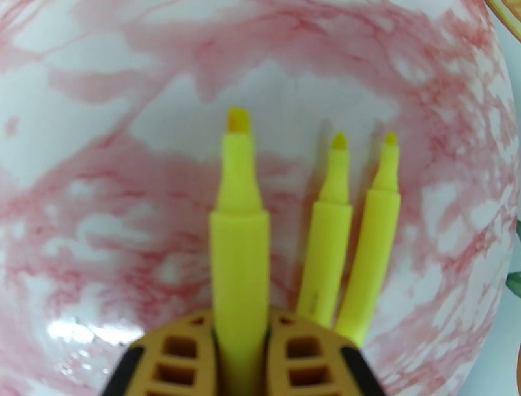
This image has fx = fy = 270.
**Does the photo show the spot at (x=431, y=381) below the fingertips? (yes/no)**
yes

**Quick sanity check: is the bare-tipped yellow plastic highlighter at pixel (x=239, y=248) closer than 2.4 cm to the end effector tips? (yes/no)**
no

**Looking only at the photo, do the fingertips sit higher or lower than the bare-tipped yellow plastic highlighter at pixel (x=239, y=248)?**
lower

